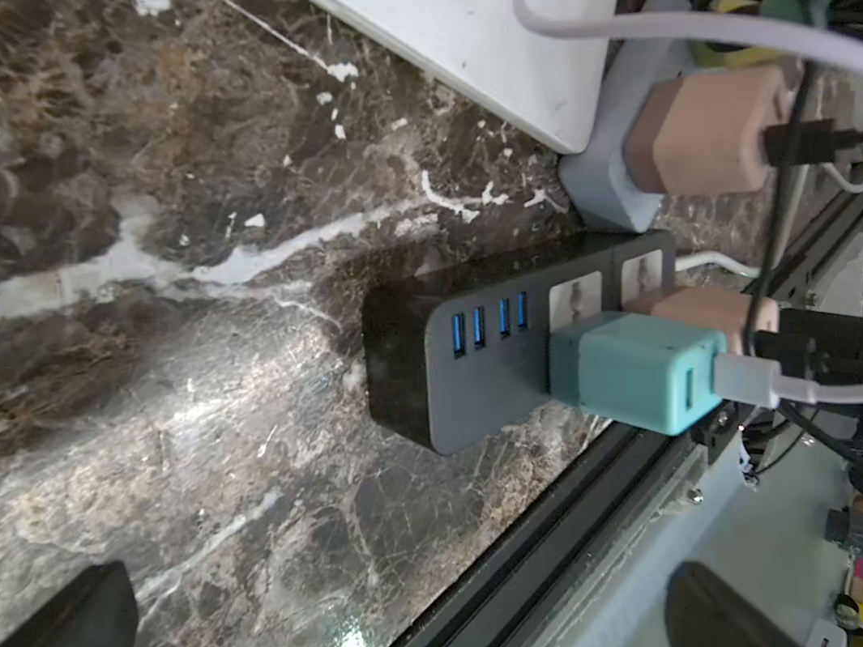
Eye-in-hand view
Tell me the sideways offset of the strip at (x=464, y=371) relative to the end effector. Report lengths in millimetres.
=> 23 mm right
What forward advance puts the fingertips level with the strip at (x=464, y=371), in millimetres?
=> 80 mm
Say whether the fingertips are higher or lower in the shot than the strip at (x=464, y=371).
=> lower
